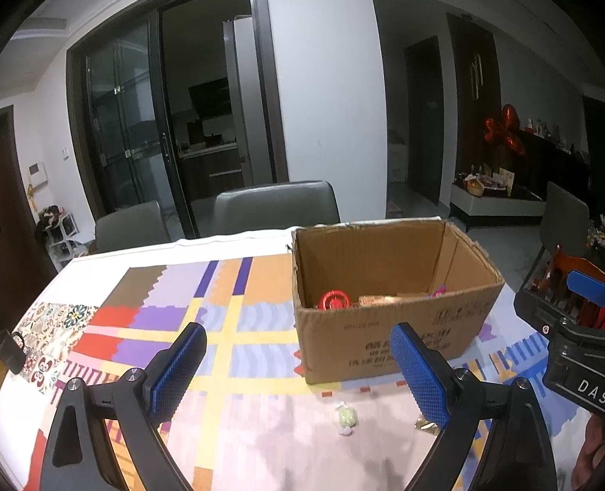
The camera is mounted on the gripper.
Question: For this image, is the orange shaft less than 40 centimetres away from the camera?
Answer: No orange shaft visible

Question: Does this frame include the green-wrapped candy?
Answer: Yes

Question: Is there a patterned tablecloth in view?
Answer: Yes

